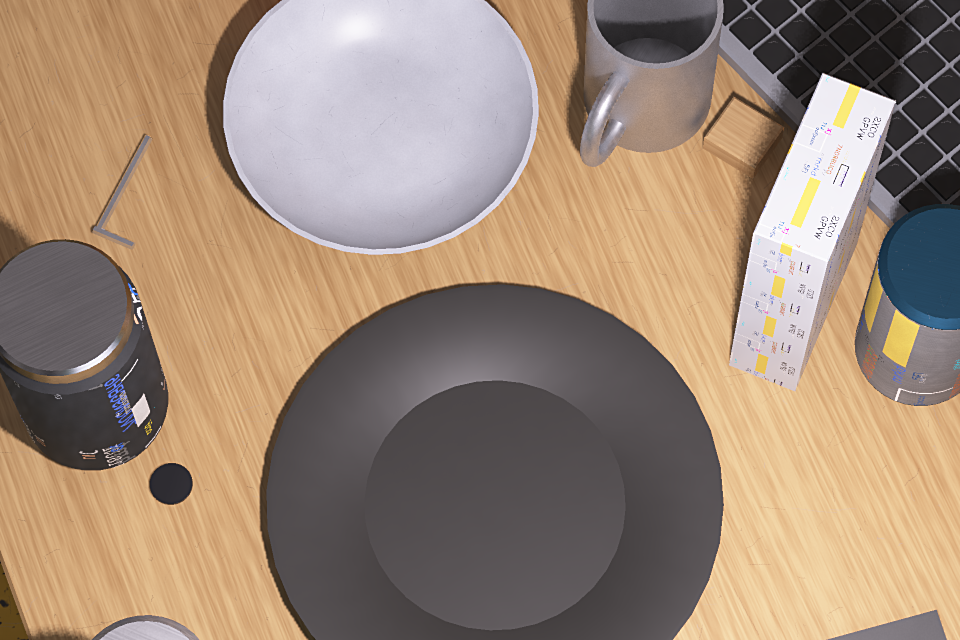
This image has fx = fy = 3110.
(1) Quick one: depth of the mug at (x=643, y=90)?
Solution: Approximately 159 cm.
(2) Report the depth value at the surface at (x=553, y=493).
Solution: Approximately 160 cm.
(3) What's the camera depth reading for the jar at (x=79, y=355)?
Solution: Approximately 148 cm.
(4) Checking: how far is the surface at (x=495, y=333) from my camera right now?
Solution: Approximately 162 cm.
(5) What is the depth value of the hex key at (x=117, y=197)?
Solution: Approximately 166 cm.
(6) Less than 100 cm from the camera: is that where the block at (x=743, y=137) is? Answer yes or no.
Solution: No.
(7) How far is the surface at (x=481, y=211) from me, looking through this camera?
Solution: Approximately 162 cm.
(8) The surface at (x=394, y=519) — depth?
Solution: Approximately 159 cm.
